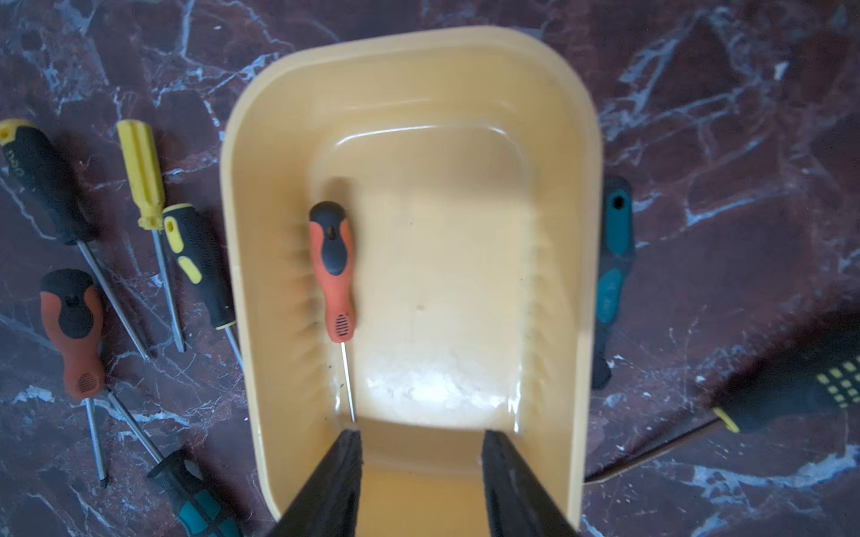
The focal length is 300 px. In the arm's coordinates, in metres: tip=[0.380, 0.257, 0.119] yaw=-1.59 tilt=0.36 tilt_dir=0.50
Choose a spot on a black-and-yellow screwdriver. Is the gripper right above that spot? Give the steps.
Black-and-yellow screwdriver: at (759, 396)
Where the gripper would land: (451, 326)
Gap right in the image ≈ 0.171 m
Gap up in the image ≈ -0.025 m
Image right, in the arm's axes = (cos(yaw), sin(yaw)) = (cos(-1.59), sin(-1.59)) = (-0.019, -1.000)
Image up, in the arm's axes = (-sin(yaw), cos(yaw)) = (1.000, -0.019)
Move = gap right * image right + gap up * image up = 0.171 * (-0.019, -1.000) + (-0.025) * (1.000, -0.019) = (-0.028, -0.171) m
Target = tip + move = (0.380, 0.257) + (-0.028, -0.171) = (0.352, 0.086) m
Length of the move = sqrt((-0.028)^2 + (-0.171)^2) = 0.173 m
Lined up (within 0.02 m)? 0.173 >= 0.02, so no
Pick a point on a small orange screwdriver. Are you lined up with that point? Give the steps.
Small orange screwdriver: at (73, 317)
Where the gripper would land: (451, 326)
Gap right in the image ≈ -0.283 m
Gap up in the image ≈ -0.004 m
Image right, in the arm's axes = (cos(yaw), sin(yaw)) = (cos(-1.59), sin(-1.59)) = (-0.019, -1.000)
Image up, in the arm's axes = (-sin(yaw), cos(yaw)) = (1.000, -0.019)
Move = gap right * image right + gap up * image up = -0.283 * (-0.019, -1.000) + (-0.004) * (1.000, -0.019) = (0.001, 0.283) m
Target = tip + move = (0.380, 0.257) + (0.001, 0.283) = (0.381, 0.540) m
Length of the move = sqrt(0.001^2 + 0.283^2) = 0.283 m
Lined up (within 0.02 m)? 0.283 >= 0.02, so no
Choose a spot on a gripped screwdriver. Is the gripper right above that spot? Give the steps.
Gripped screwdriver: at (192, 241)
Where the gripper would land: (451, 326)
Gap right in the image ≈ -0.171 m
Gap up in the image ≈ 0.051 m
Image right, in the arm's axes = (cos(yaw), sin(yaw)) = (cos(-1.59), sin(-1.59)) = (-0.019, -1.000)
Image up, in the arm's axes = (-sin(yaw), cos(yaw)) = (1.000, -0.019)
Move = gap right * image right + gap up * image up = -0.171 * (-0.019, -1.000) + 0.051 * (1.000, -0.019) = (0.054, 0.170) m
Target = tip + move = (0.380, 0.257) + (0.054, 0.170) = (0.434, 0.427) m
Length of the move = sqrt(0.054^2 + 0.170^2) = 0.178 m
Lined up (within 0.02 m)? 0.178 >= 0.02, so no
